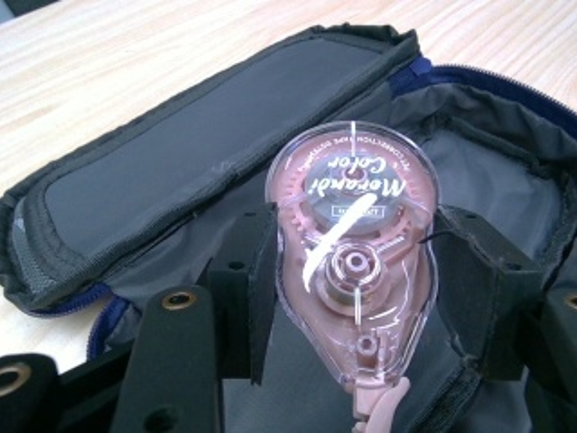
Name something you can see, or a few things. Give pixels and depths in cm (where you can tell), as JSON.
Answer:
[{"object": "open black pencil case", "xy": [211, 143], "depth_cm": 18.6}, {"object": "clear pink correction tape dispenser", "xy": [354, 271]}]

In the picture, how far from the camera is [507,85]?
179mm

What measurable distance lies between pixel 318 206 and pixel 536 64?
247mm

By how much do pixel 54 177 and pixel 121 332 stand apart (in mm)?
96

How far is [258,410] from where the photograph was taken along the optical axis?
0.148m

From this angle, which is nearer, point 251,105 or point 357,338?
point 357,338

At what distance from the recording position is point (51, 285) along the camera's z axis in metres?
0.148

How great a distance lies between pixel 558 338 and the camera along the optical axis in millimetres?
58

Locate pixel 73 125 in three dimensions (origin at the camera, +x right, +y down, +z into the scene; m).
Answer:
(-0.130, -0.056, 0.250)

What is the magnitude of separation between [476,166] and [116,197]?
0.175m

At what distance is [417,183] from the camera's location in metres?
0.104

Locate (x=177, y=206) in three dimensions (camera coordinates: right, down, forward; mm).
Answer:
(-42, -4, 154)

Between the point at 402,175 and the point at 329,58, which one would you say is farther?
the point at 329,58

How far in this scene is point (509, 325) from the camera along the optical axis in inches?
2.77

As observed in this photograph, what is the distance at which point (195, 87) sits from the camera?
0.238 m

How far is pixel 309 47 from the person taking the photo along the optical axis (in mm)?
227

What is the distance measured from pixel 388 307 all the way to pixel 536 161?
0.149m

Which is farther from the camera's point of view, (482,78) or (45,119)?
(45,119)
